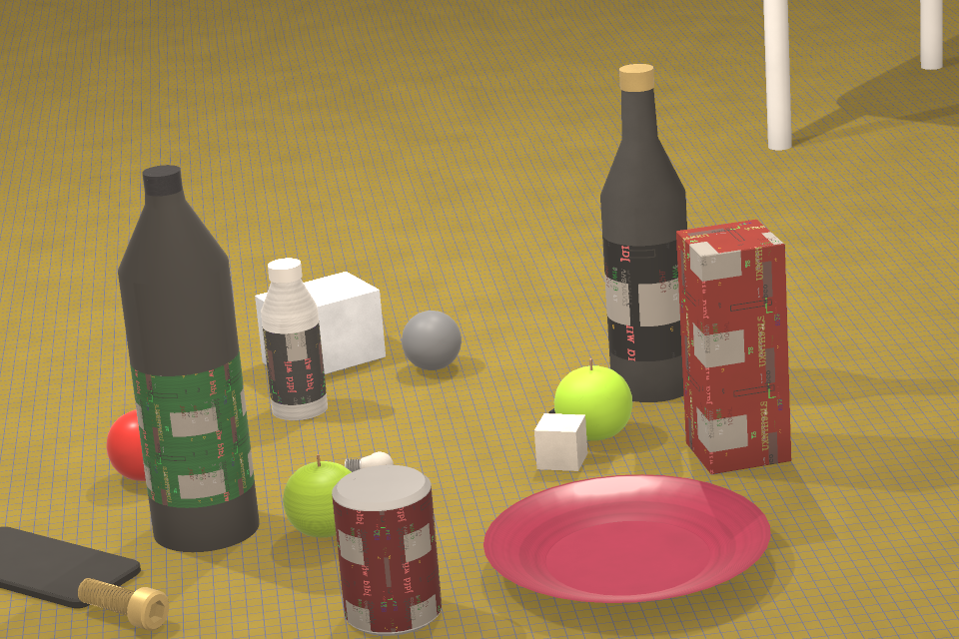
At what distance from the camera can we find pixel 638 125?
210.7 cm

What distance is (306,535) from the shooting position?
197.3cm

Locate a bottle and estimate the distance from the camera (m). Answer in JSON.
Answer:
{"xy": [642, 249], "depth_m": 2.124}

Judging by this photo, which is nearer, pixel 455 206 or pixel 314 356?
pixel 314 356

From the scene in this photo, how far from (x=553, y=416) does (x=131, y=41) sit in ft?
5.572

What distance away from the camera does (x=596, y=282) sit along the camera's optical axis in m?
2.479

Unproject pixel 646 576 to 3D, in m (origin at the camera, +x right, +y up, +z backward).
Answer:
(0.128, -0.197, -1.852)

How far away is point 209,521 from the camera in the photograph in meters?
1.950

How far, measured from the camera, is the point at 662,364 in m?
2.165

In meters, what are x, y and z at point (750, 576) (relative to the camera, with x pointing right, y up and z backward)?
(0.208, -0.197, -1.848)

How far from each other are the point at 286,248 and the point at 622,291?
2.005ft

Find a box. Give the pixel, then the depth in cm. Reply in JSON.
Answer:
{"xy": [734, 345], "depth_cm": 198.8}

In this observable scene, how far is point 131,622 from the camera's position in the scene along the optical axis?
1833 mm

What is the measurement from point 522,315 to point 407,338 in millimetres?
182

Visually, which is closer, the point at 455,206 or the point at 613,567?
the point at 613,567

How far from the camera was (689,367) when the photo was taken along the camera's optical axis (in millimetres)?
2039

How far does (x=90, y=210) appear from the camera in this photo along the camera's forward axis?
283.2 centimetres

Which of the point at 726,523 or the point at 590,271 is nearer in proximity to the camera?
the point at 726,523

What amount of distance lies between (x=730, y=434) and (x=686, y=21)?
1534 mm
